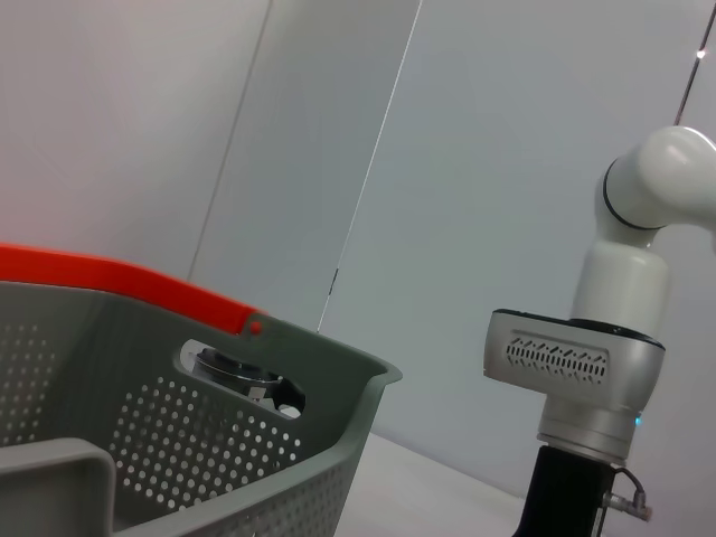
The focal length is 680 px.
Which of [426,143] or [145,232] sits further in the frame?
[426,143]

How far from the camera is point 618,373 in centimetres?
45.9

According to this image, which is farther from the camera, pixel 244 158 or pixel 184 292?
pixel 244 158

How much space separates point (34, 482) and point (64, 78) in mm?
375

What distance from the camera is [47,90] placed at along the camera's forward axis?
0.465 m

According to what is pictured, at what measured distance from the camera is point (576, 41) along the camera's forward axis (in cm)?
88.9

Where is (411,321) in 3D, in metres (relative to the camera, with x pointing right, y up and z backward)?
(0.086, -0.069, -0.971)

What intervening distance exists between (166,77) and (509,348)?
347mm

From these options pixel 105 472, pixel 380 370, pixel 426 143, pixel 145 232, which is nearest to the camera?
pixel 105 472

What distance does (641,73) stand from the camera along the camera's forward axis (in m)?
0.861

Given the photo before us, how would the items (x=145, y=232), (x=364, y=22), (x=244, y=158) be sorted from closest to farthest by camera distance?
(x=145, y=232), (x=244, y=158), (x=364, y=22)

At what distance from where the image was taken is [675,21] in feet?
2.777

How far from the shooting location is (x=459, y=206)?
94.4cm

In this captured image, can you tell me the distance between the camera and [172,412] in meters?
0.509

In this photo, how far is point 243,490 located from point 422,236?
0.721 metres

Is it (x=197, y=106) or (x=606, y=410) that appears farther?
(x=197, y=106)

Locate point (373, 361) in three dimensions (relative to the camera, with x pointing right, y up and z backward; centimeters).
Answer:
(1.4, -5.8, -44.6)

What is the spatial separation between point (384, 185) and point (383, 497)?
1.444 feet

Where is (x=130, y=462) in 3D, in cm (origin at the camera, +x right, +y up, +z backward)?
(-16.5, -14.2, -51.4)

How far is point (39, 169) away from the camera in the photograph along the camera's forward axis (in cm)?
48.0

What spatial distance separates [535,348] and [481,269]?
17.93 inches

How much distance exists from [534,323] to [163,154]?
1.108ft

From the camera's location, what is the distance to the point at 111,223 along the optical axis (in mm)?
560
